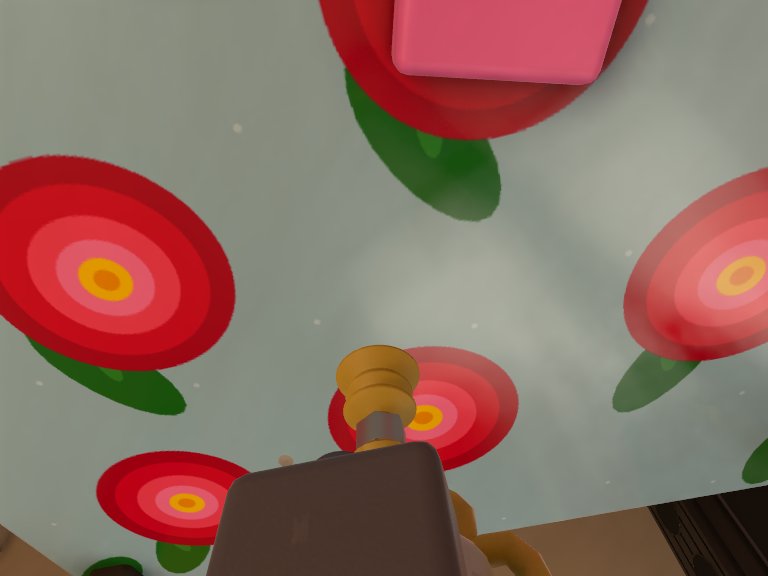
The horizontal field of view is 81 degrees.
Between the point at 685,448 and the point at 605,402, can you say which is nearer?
the point at 605,402

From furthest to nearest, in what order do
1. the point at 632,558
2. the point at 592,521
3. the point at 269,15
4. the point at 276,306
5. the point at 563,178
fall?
the point at 592,521 → the point at 632,558 → the point at 276,306 → the point at 563,178 → the point at 269,15

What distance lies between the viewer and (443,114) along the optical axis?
0.877 feet

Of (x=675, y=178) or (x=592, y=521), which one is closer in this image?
(x=675, y=178)

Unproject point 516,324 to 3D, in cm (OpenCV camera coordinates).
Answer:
(10.8, 3.0, 36.2)

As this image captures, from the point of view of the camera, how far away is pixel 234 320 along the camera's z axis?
1.131 feet

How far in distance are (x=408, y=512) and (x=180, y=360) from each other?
1.161 ft

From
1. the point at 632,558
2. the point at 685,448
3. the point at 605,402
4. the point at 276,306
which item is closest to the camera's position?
the point at 276,306

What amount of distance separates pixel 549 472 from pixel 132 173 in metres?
0.476

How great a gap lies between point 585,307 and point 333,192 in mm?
219

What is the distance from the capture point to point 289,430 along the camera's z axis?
420mm

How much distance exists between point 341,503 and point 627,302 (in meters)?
0.359

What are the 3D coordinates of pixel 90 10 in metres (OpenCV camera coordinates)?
(-0.151, -0.142, 0.229)

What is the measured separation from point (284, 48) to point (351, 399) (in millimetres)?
208

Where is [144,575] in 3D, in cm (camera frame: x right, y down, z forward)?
(-30.0, 36.0, 55.9)

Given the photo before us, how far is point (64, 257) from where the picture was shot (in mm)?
307

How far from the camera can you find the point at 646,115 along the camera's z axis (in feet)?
0.899

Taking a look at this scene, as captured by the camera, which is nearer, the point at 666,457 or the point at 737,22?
the point at 737,22

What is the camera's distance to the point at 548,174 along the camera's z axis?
0.958 ft

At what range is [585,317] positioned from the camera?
1.188 feet

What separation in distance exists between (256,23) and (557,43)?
6.12 inches

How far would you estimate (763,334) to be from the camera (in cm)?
38.4

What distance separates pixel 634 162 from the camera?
0.291 meters
